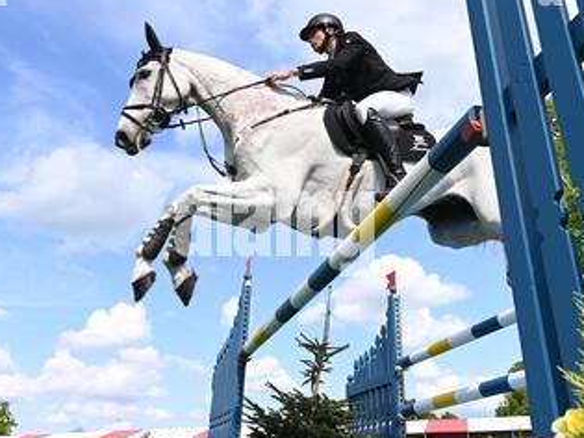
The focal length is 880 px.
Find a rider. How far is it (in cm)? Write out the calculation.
Pixel: (358, 84)
Opposite edges: (310, 19), (405, 173)
Apparent size = √((405 - 310)² + (173 - 19)²) = 181 px
Real size ≈ 100.1 cm
Depth = focal length × real size / apparent size = 880 × 100.1 / 181 = 486.7 cm
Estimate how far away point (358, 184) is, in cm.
457.4
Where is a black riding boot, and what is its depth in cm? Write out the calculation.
Pixel: (384, 147)
Opposite edges: (369, 110), (395, 182)
Apparent size = √((395 - 369)² + (182 - 110)²) = 77 px
Real size ≈ 38.6 cm
Depth = focal length × real size / apparent size = 880 × 38.6 / 77 = 441.1 cm
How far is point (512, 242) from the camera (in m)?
2.52
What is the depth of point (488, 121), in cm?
262.8
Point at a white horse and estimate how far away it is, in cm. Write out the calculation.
Pixel: (275, 166)
Opposite edges: (119, 125), (501, 225)
Apparent size = √((501 - 119)² + (225 - 125)²) = 395 px
Real size ≈ 206.4 cm
Depth = focal length × real size / apparent size = 880 × 206.4 / 395 = 459.8 cm
